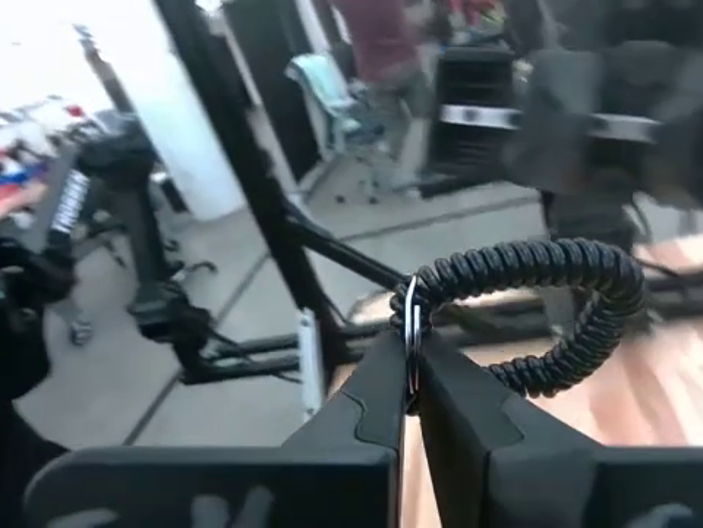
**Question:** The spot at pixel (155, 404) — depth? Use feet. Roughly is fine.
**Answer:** approx. 8 feet

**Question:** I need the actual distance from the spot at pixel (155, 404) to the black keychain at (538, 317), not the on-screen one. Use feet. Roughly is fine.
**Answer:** approx. 7 feet

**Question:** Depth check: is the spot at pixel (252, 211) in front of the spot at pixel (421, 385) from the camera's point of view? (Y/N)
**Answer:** N

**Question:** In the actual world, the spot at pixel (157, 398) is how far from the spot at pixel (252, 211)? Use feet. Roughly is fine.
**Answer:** approx. 7 feet

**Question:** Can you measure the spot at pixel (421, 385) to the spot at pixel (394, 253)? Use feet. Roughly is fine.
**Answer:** approx. 9 feet

